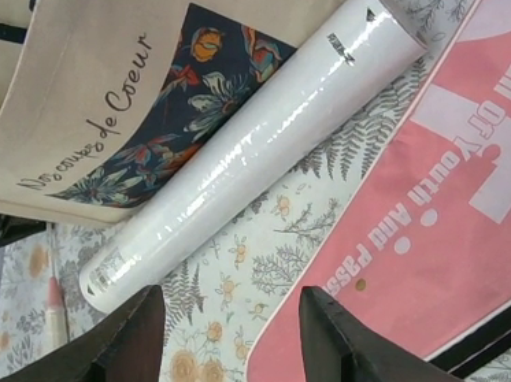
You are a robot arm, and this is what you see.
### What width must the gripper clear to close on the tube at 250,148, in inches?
Just about 2.4 inches.

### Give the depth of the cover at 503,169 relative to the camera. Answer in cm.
Looks like 31.2 centimeters.

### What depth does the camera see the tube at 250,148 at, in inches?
Around 16.7 inches.

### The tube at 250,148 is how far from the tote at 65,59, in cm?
16.3 centimeters

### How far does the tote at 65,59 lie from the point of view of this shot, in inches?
Maybe 12.2 inches.

